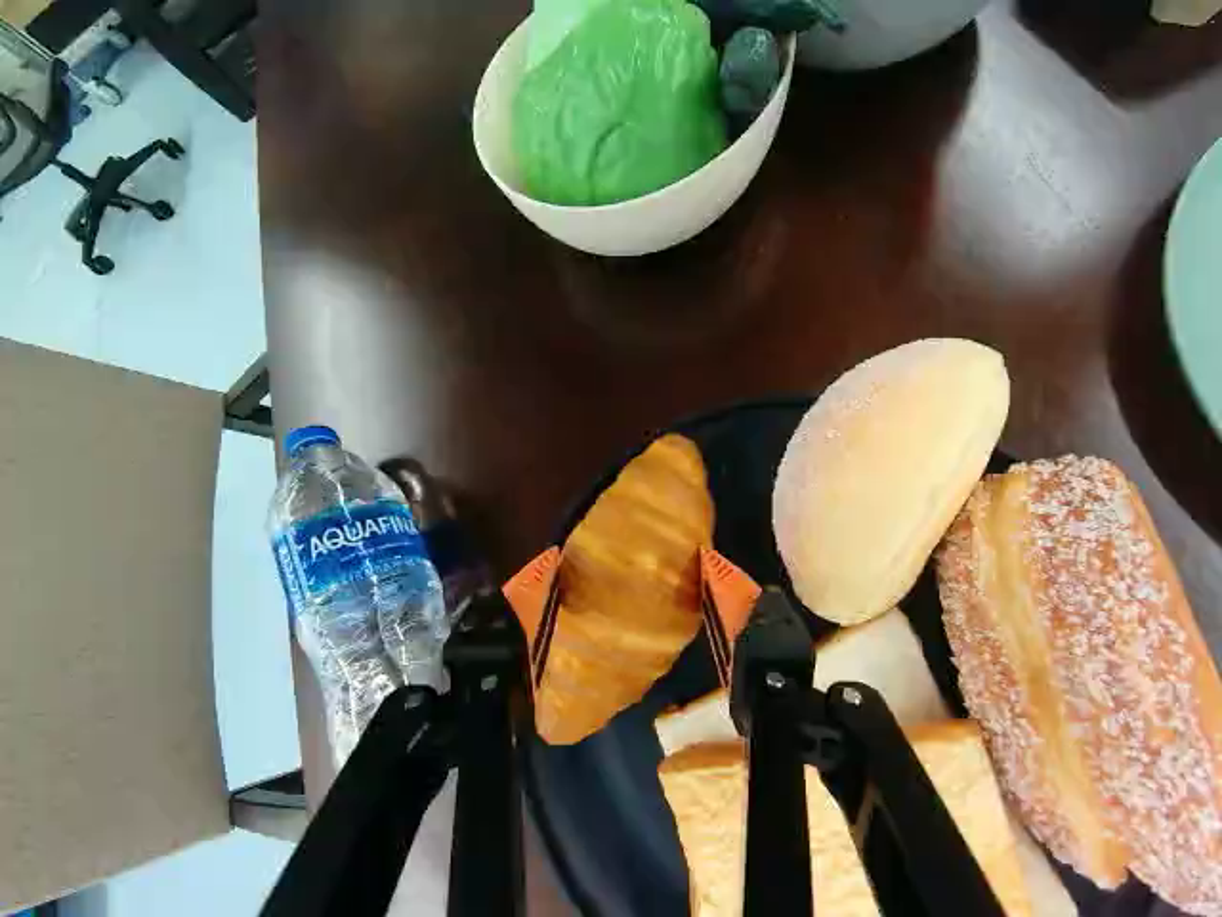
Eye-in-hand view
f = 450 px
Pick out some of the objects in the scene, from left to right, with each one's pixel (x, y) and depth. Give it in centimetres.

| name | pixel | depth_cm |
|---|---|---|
| clear plastic water bottle | [361, 587] | 20.9 |
| black plate | [600, 810] | 20.1 |
| green plastic vegetable | [625, 107] | 19.9 |
| white bowl | [665, 218] | 22.6 |
| bread slice | [705, 786] | 16.6 |
| green plastic vegetable | [751, 58] | 18.6 |
| white bowl | [877, 33] | 22.6 |
| oval bread roll | [881, 465] | 15.8 |
| bread slice | [884, 652] | 17.1 |
| sugar-coated bread loaf | [1091, 681] | 12.4 |

